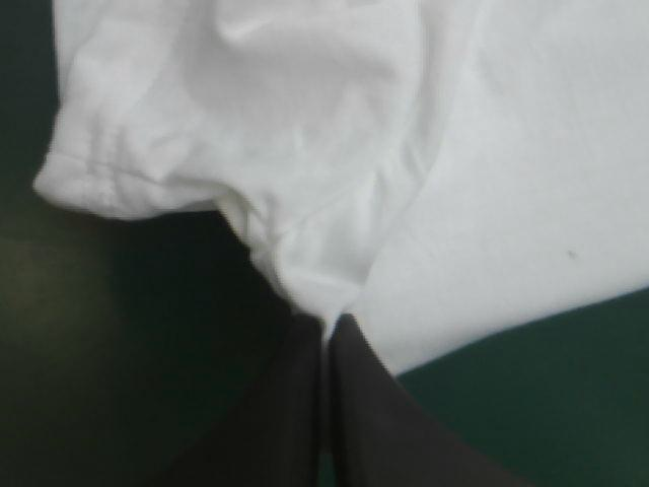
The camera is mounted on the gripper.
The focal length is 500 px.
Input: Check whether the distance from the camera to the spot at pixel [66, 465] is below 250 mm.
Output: Yes
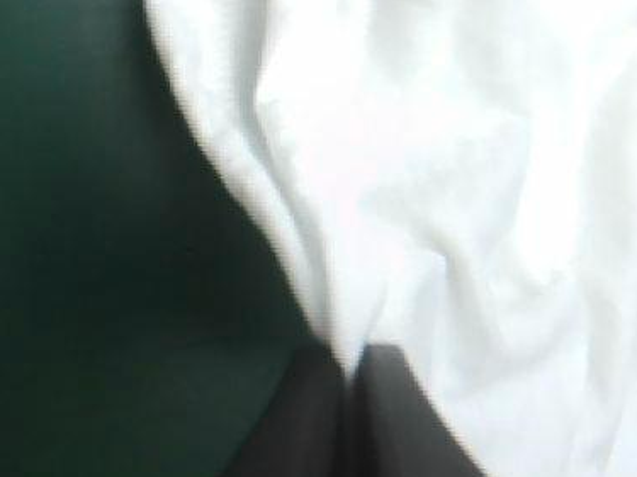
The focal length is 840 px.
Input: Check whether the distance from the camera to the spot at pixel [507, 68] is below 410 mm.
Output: Yes
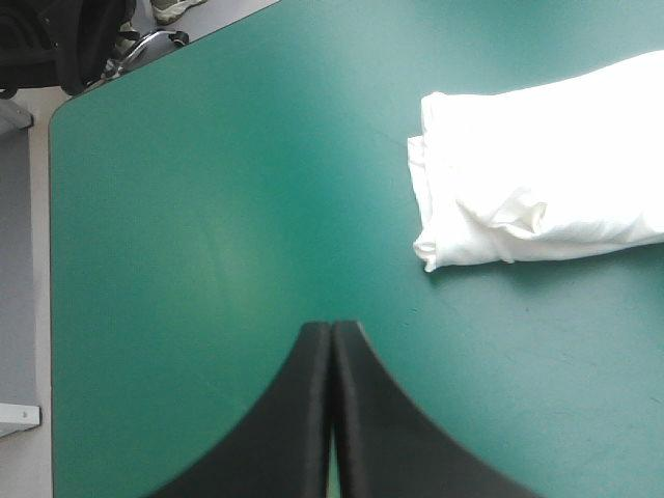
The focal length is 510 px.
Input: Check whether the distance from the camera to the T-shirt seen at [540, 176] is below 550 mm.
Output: Yes
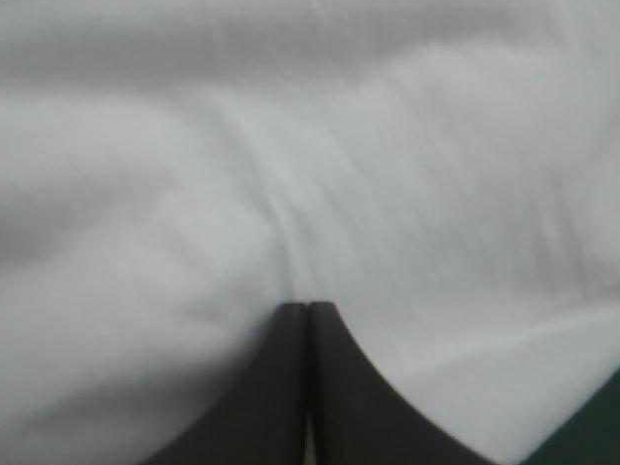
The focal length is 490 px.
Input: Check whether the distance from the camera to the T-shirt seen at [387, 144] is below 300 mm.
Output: Yes
